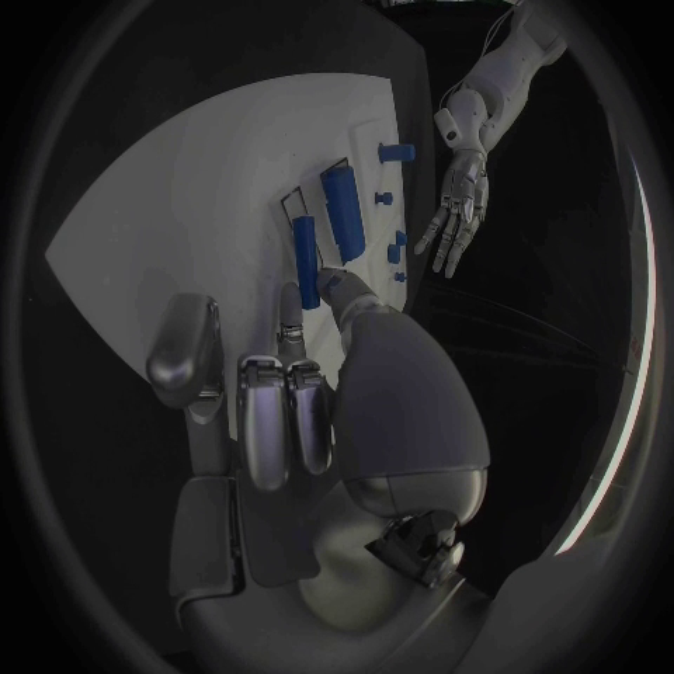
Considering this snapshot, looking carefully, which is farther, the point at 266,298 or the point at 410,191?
the point at 410,191

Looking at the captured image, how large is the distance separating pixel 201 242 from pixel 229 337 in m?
0.05

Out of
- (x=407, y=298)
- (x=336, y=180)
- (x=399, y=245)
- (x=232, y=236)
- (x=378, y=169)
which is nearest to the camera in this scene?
(x=232, y=236)

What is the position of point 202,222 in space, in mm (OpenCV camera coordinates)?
(-71, -50, 83)

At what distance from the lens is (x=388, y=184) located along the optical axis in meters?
0.23

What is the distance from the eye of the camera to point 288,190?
12.0 centimetres

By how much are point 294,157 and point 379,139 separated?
14.7cm

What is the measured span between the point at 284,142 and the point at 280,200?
3.6cm

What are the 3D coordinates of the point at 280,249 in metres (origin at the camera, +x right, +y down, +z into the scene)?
(-0.038, -0.050, 0.129)

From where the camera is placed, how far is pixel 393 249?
0.26 meters

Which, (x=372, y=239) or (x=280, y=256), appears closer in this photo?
(x=280, y=256)

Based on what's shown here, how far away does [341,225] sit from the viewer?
0.14 meters

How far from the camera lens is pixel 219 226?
9.1 centimetres

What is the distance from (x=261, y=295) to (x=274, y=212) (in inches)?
1.88

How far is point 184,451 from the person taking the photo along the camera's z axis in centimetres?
9.8

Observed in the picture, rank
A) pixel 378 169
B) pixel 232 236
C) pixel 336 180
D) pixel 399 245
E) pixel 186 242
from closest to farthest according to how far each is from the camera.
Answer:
pixel 186 242
pixel 232 236
pixel 336 180
pixel 378 169
pixel 399 245

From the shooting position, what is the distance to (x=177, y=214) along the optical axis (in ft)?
0.23

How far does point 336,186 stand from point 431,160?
0.50 metres

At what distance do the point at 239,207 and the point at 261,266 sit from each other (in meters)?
0.04

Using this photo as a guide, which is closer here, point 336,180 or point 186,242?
point 186,242

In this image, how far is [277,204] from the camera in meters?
0.12

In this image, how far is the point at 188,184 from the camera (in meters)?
0.07

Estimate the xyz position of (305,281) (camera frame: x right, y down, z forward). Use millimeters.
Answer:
(-19, -31, 131)
